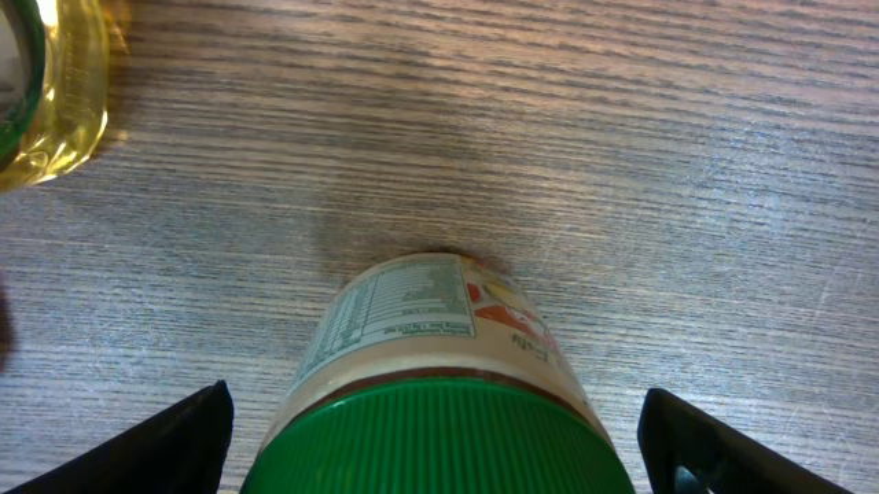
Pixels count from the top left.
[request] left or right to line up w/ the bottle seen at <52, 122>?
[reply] My answer: left.
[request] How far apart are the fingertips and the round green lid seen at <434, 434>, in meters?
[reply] approx 0.038 m
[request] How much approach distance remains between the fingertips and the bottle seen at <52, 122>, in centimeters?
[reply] About 2.7 cm along the axis.
